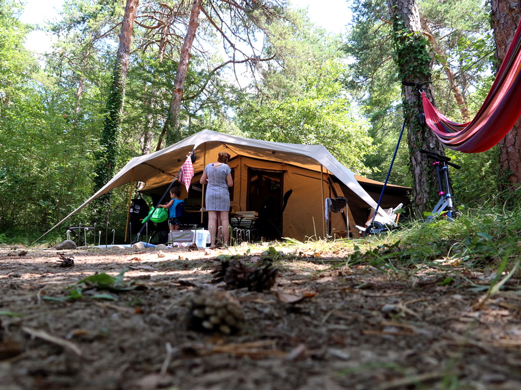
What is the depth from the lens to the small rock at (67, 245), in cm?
508.2
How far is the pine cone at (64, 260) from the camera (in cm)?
261.1
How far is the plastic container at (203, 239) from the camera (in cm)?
485.9
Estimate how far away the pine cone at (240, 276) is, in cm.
148.9
